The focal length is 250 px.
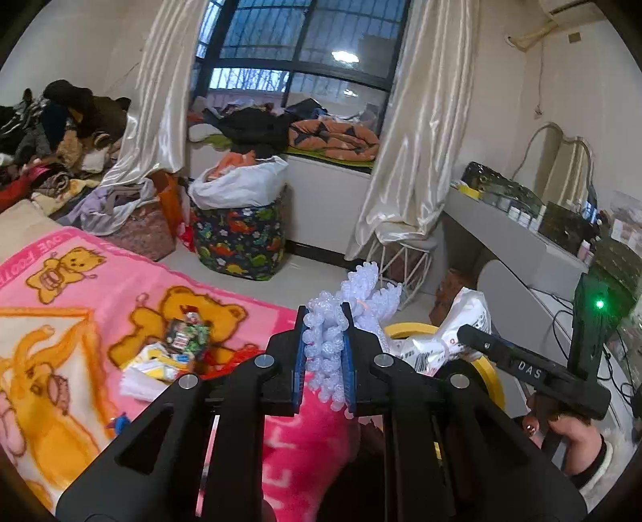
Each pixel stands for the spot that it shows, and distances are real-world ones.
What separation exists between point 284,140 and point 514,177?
140.6cm

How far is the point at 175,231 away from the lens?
141.9cm

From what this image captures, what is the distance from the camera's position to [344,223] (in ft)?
4.93

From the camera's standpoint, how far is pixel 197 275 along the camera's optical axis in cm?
121.4

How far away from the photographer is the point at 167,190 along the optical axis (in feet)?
4.21

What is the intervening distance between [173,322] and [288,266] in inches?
47.19

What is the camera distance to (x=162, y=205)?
1.24 m

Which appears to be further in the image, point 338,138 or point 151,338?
point 338,138

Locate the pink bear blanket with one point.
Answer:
[80, 313]

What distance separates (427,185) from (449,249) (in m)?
0.52

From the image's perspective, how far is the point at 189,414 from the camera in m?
0.05

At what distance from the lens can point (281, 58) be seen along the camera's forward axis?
1696mm

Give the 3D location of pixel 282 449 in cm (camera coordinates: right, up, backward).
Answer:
(-4.3, -21.5, -20.8)

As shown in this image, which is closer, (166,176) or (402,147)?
(402,147)

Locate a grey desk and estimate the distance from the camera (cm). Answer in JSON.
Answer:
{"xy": [513, 233], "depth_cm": 62.9}

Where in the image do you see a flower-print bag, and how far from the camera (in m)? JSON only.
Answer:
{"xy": [240, 240], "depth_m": 1.139}

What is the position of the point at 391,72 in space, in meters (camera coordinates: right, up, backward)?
(0.606, 1.570, -1.635)

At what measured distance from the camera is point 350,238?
1395 millimetres

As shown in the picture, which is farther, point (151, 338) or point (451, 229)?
point (451, 229)

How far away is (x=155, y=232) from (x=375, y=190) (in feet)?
4.07
